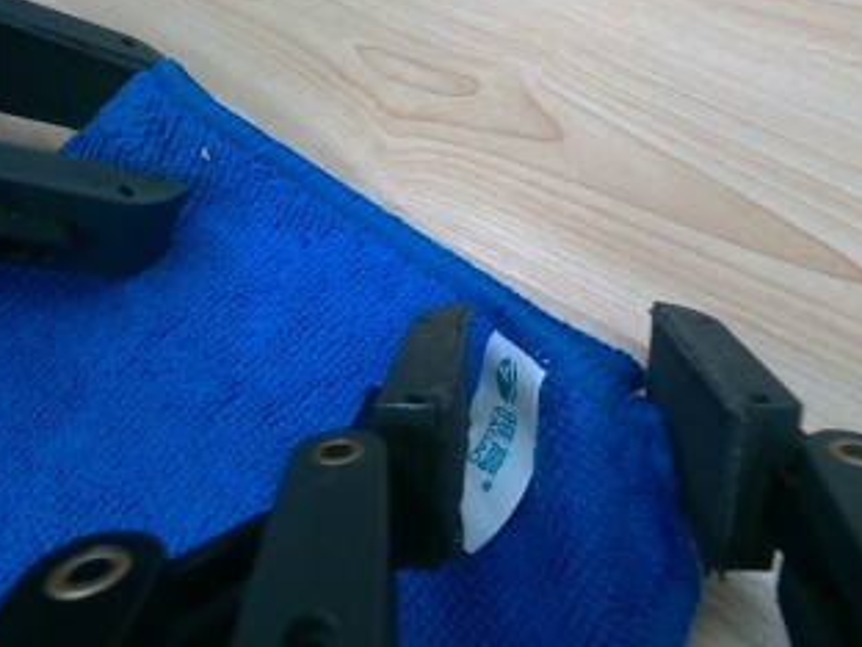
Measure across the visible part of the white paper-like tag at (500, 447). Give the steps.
Real span ≈ 2.9 cm
Endpoints: (490, 540), (513, 345)
Span in pixels = √((513 − 490)² + (540 − 345)²) = 196 px
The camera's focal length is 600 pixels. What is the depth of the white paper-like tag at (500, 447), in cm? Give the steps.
Depth = focal length × real span ÷ span in pixels = 600 × 2.9 ÷ 196 = 8.9 cm
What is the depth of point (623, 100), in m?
0.142
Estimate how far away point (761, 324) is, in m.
0.117
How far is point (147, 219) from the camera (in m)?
0.102
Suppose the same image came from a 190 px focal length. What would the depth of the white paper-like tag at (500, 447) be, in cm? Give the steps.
Depth = focal length × real span ÷ span in pixels = 190 × 2.9 ÷ 196 = 2.8 cm
